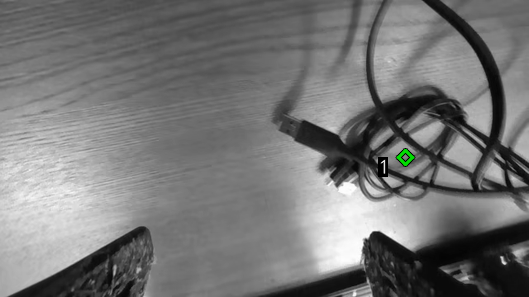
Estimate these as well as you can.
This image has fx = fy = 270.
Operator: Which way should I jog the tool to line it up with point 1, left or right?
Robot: From what I can see, right.
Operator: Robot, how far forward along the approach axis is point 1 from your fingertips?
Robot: Estimated 134mm.
